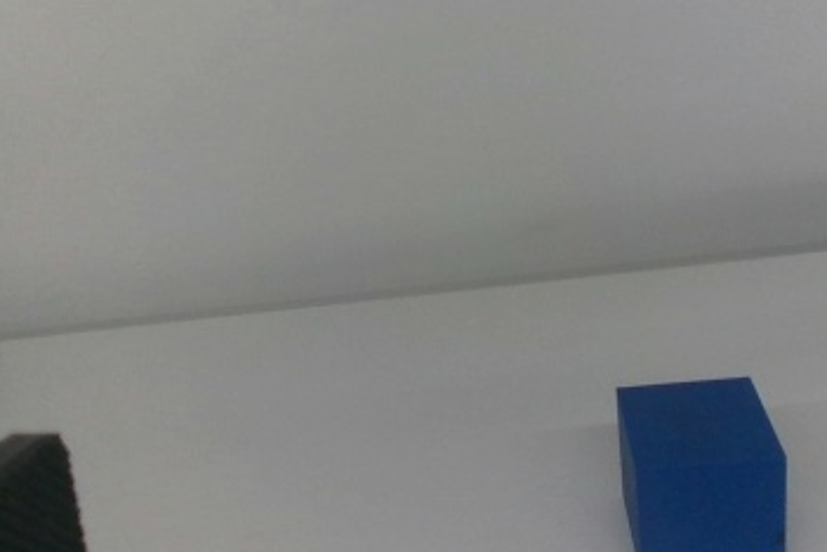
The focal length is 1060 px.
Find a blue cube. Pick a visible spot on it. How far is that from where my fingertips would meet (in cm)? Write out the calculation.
Where the fingertips would meet: at (497, 493), depth ≈ 11.9 cm
Blue cube: at (703, 480), depth ≈ 35.3 cm
Ahead = object depth − fingertip depth = 35.3 − 11.9 = 23.4 cm
Right of the fingertips ≈ 7.5 cm
Down from the fingertips ≈ 5.2 cm
Total distance = √(ahead² + right² + down²) = √(23.4² + 7.5² + 5.2²) = 25.1 cm
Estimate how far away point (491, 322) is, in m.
0.562
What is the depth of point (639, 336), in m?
0.532
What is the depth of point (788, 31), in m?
0.592
